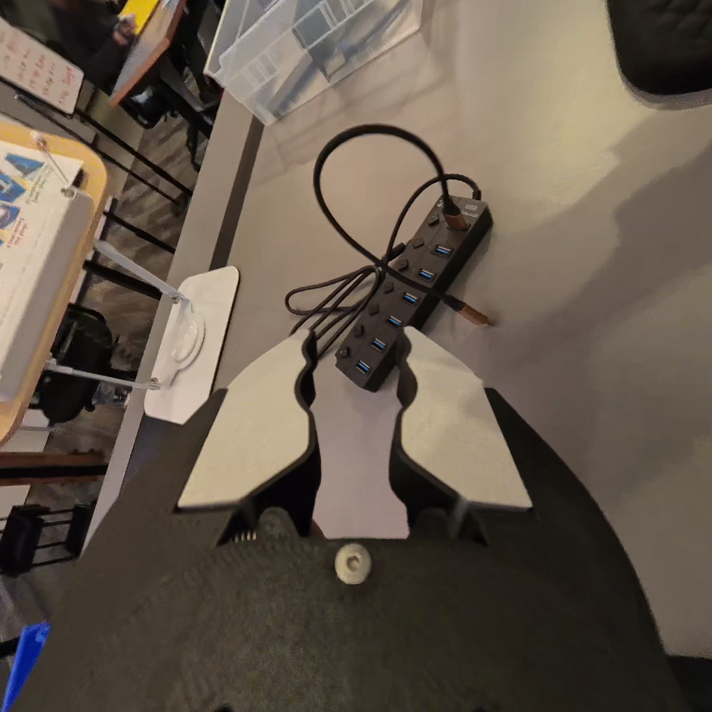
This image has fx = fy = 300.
As far as I can tell, the free plug at (472,313) is 21 cm from the camera.
Relative to the camera, the spot at pixel (586,410) sits at a depth of 18 cm.
In camera coordinates, the grey desk at (539,231) has a depth of 22 cm.
The spot at pixel (74,297) and the spot at pixel (48,505) sit about 229 cm from each other.
